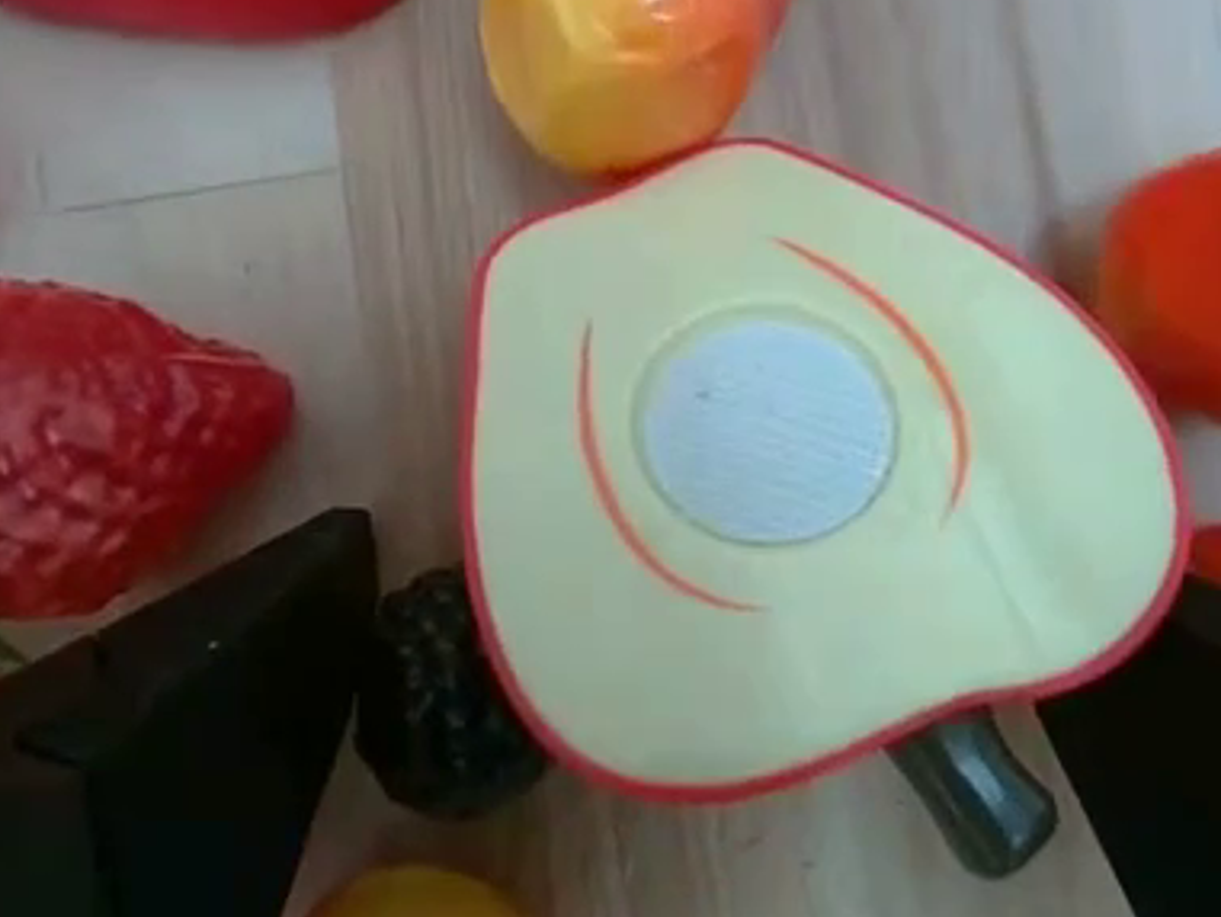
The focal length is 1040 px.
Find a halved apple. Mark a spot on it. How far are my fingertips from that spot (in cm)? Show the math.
Where the fingertips would meet: at (697, 555), depth ≈ 10.9 cm
Halved apple: at (825, 495), depth ≈ 7.5 cm
Forward = object depth − fingertip depth = 7.5 − 10.9 = -3.4 cm
Right of the fingertips ≈ 0.6 cm
Down from the fingertips ≈ -1.0 cm
Straight-line distance = √(forward² + right² + down²) = √((-3.4)² + 0.6² + (-1.0)²) = 3.6 cm
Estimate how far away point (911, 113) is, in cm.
11.4
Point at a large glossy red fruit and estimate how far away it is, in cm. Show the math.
Position in the image: (97, 418)
Edge pixels: (76, 289), (134, 581)
Size in pixels = √((134 − 76)² + (581 − 289)²) = 298 px
Real size ≈ 2.7 cm
Depth = focal length × real size ÷ size in pixels = 1040 × 2.7 ÷ 298 = 9.4 cm
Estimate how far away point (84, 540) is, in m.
0.087
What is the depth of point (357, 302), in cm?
11.2
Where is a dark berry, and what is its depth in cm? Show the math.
Position in the image: (447, 745)
Edge pixels: (381, 602), (479, 811)
Size in pixels = √((479 − 381)² + (811 − 602)²) = 231 px
Real size ≈ 2.1 cm
Depth = focal length × real size ÷ size in pixels = 1040 × 2.1 ÷ 231 = 9.5 cm
